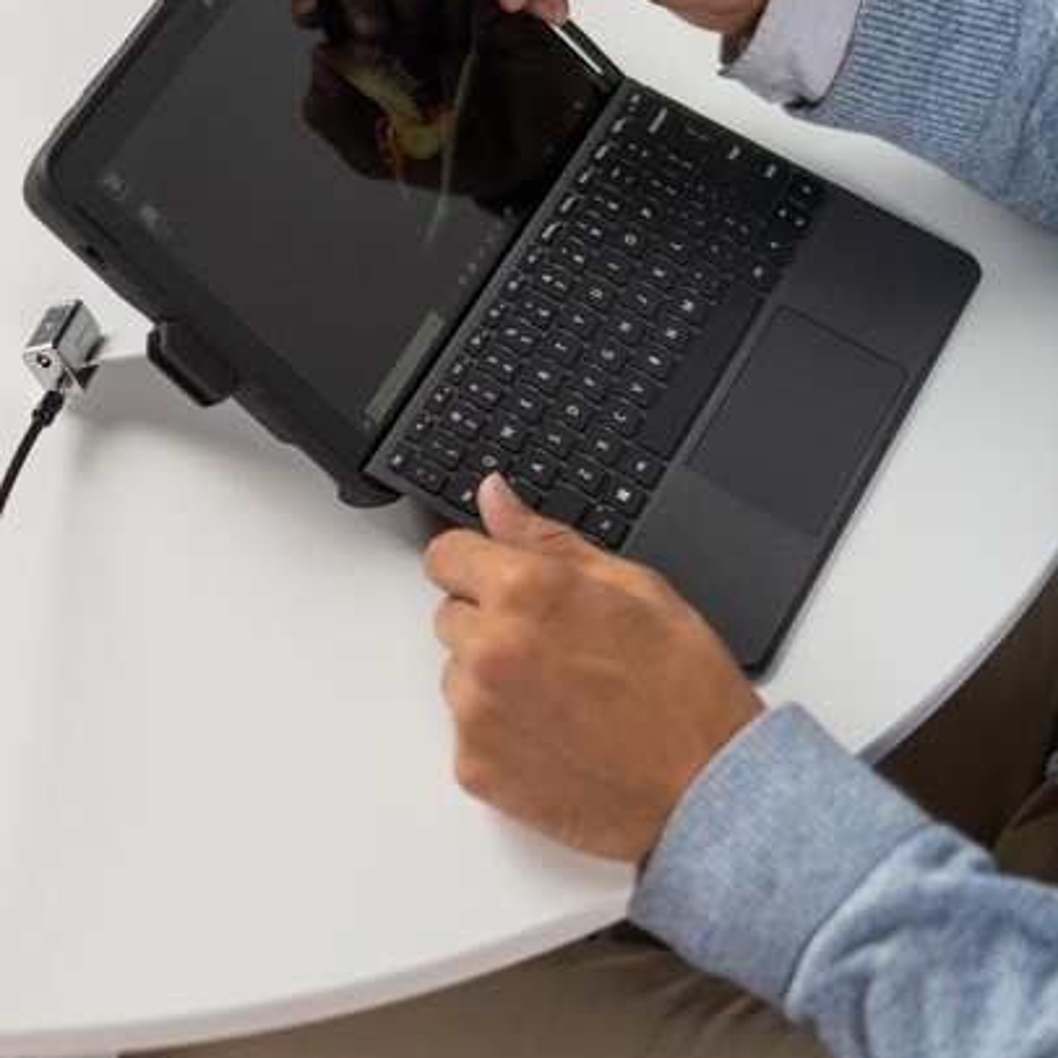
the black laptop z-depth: 1.35 m
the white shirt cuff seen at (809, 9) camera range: 1.37 m
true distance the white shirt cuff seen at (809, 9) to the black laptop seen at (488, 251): 0.16 m
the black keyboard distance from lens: 1.35 m
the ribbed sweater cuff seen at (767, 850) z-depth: 1.22 m
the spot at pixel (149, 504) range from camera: 1.32 m
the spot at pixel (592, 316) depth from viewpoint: 1.35 m
